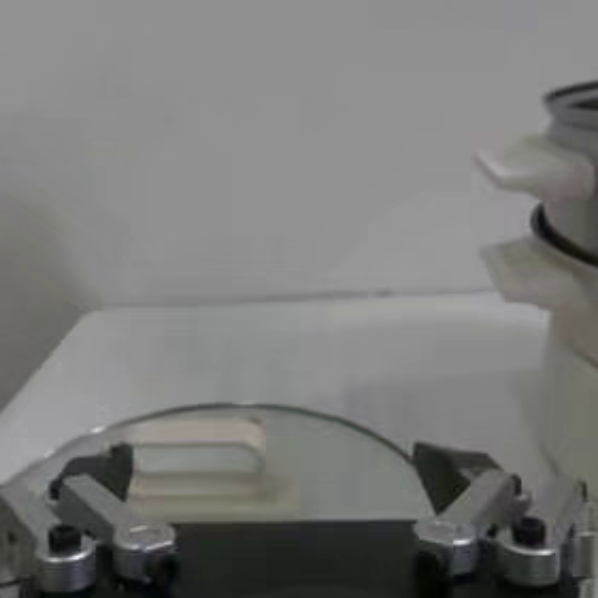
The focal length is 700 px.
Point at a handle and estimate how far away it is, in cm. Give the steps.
Position in the image: (533, 167)
Edge pixels: (479, 168), (592, 168)
Size in the image = 592 - 479 = 113 px
True size ~ 5.4 cm
Distance = focal length * true size / size in the image = 700 * 5.4 / 113 = 33.5 cm
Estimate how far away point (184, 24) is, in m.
0.659
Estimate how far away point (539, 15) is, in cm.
62.6
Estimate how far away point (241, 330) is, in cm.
67.3
